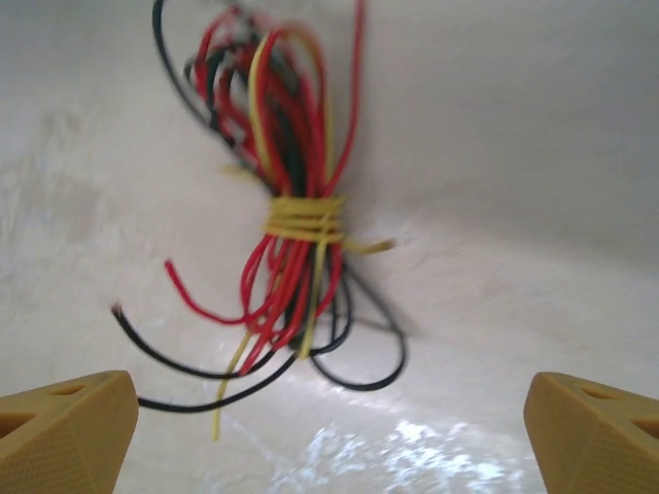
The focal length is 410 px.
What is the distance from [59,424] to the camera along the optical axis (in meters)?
0.070

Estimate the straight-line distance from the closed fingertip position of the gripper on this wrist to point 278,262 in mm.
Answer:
105

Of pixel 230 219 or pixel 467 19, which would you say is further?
pixel 230 219

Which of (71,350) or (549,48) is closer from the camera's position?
(549,48)

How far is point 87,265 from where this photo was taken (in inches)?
10.11

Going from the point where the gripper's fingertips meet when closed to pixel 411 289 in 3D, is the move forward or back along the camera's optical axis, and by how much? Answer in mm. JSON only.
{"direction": "forward", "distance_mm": 102}

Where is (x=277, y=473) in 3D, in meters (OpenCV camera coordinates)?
(-0.027, 0.127, 0.223)

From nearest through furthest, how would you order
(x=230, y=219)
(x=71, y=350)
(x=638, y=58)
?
1. (x=638, y=58)
2. (x=230, y=219)
3. (x=71, y=350)

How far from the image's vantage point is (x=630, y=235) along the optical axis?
0.551 ft

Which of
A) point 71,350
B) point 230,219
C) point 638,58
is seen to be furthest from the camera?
point 71,350

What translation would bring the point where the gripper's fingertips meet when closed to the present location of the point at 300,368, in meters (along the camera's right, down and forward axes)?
(-0.015, 0.032, 0.122)

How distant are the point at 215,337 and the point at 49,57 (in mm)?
209

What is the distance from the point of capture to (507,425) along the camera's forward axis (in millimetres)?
186

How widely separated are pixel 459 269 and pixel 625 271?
0.067 m

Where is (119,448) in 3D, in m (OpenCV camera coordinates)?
(-0.046, 0.046, 0.090)

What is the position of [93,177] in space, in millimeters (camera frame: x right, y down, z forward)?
(-146, -42, 252)

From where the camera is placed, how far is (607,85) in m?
0.168

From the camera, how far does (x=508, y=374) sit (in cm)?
18.5

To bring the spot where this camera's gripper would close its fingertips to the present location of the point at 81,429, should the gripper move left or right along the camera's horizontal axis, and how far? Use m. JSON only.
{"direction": "left", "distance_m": 0.047}

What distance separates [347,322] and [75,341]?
0.186 m

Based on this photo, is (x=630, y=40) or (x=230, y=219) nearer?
(x=630, y=40)

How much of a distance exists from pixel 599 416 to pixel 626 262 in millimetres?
128

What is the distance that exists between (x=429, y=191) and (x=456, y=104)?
42 mm

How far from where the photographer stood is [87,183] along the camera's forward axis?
9.98 inches

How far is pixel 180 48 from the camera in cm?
22.8

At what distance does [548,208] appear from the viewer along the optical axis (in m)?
0.177

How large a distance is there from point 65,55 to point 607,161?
30.7cm
